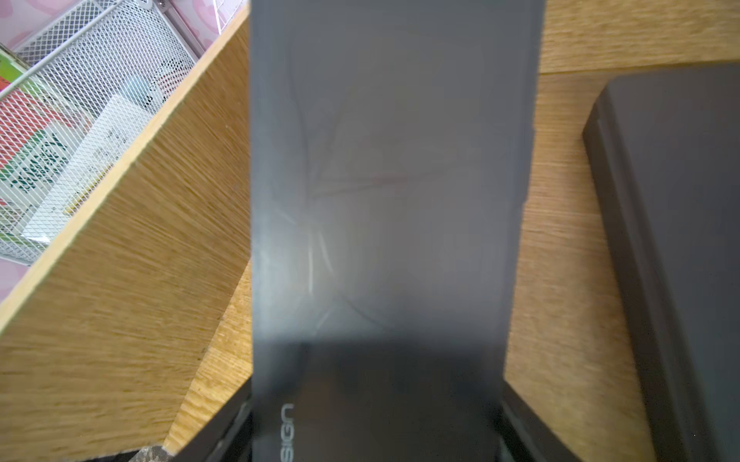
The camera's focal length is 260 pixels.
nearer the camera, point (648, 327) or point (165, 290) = Point (648, 327).
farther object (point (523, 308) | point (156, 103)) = Point (156, 103).
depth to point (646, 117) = 11.4 centimetres.
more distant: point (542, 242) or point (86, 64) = Point (86, 64).
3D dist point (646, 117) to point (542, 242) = 6.6 centimetres.
